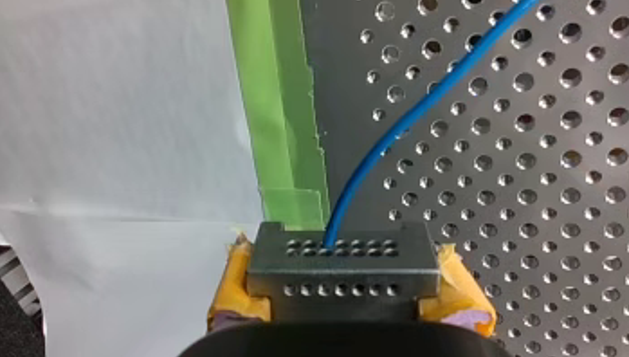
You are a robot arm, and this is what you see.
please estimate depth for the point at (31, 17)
around 34.1 centimeters
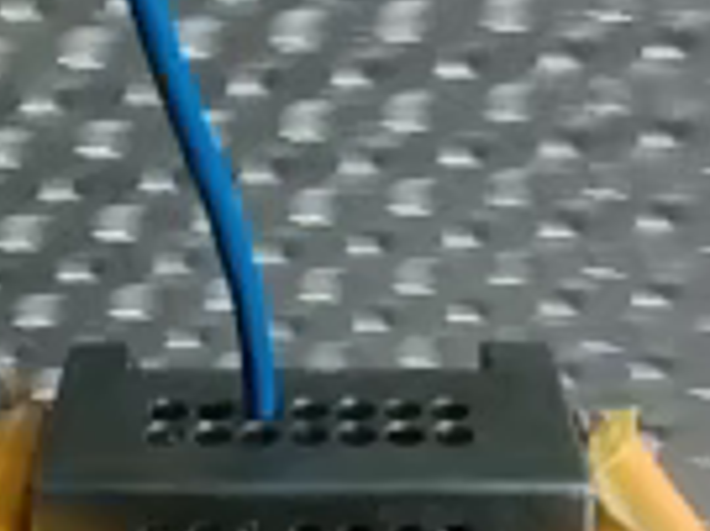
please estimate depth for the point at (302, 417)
around 12.4 centimeters
